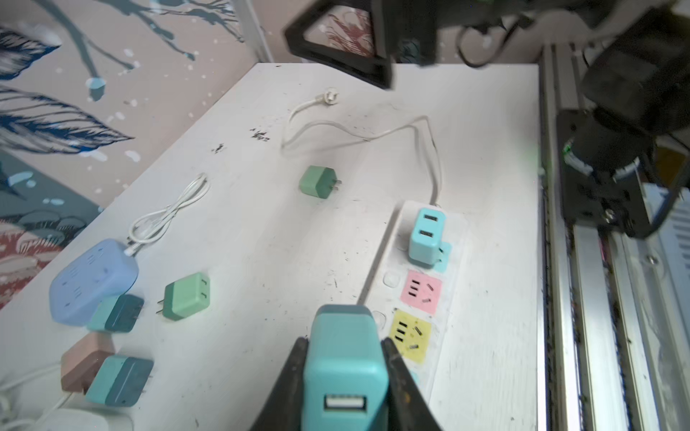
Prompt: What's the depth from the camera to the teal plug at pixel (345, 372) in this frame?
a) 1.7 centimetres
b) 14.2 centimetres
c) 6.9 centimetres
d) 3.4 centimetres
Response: c) 6.9 centimetres

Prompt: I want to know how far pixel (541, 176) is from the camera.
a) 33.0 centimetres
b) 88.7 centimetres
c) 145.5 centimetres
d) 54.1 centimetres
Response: a) 33.0 centimetres

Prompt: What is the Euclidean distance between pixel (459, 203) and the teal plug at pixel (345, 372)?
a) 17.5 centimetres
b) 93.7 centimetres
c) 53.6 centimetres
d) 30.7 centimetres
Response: d) 30.7 centimetres

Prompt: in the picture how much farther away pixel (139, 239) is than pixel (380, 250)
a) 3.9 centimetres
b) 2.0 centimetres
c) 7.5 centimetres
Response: c) 7.5 centimetres

